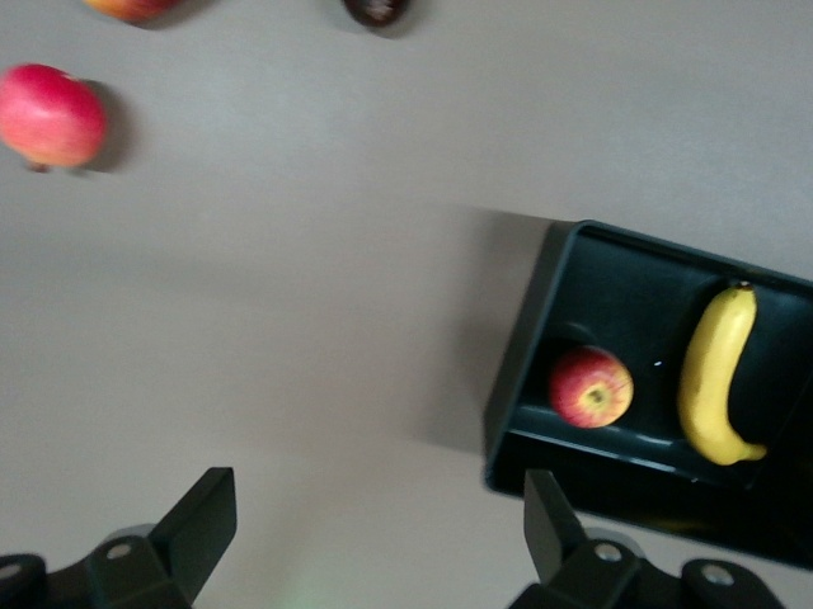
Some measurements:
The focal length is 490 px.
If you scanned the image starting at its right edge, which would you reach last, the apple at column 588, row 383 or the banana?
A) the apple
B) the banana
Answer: A
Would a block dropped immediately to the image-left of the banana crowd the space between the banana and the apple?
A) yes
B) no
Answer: A
